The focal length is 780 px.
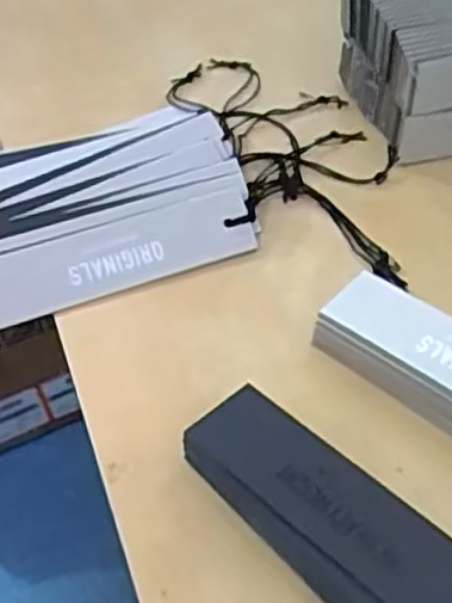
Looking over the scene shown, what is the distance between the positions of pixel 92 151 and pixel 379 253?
15.9cm

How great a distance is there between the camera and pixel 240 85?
474mm

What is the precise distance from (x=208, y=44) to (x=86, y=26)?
0.321 ft

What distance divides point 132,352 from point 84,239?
0.06 m

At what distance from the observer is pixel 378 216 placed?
1.275ft

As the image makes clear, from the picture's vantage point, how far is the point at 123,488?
0.30 m

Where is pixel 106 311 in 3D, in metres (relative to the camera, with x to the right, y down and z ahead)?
(-0.054, 0.004, 0.360)

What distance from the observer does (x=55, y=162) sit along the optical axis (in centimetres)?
40.5

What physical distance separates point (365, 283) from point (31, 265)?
15.2cm

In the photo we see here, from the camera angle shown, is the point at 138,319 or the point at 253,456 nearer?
the point at 253,456

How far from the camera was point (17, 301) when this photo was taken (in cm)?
35.5

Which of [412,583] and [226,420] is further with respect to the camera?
[226,420]

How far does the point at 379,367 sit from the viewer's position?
0.31 m

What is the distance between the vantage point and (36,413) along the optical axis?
114.6cm

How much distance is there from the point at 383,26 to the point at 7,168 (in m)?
0.20

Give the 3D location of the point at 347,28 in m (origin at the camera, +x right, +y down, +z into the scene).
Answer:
(0.069, -0.155, 0.426)

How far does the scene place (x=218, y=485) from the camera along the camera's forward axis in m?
0.28

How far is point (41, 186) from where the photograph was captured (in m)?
0.39

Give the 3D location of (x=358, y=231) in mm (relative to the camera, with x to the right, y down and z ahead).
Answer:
(66, -35, 381)

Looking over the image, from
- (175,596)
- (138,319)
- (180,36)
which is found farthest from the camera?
(180,36)

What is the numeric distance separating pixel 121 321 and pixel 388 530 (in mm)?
155

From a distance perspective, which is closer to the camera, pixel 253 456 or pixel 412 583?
pixel 412 583

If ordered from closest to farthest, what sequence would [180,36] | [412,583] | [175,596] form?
[412,583] < [175,596] < [180,36]
